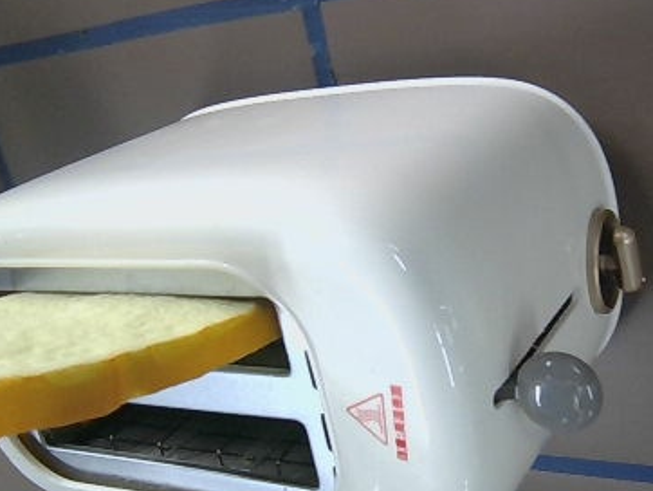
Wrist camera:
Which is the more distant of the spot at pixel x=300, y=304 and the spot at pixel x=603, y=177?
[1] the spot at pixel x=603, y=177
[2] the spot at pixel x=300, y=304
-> [1]
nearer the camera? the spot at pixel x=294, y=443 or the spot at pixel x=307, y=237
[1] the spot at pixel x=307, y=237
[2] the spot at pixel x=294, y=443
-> [1]
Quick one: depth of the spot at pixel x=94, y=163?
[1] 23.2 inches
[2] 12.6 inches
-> [2]
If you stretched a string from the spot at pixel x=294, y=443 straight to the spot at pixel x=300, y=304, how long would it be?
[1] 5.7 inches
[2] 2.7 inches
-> [2]
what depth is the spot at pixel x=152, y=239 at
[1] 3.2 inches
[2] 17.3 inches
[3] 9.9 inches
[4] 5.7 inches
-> [3]
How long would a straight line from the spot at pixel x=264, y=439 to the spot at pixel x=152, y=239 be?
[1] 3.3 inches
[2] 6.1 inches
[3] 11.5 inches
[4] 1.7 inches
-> [1]
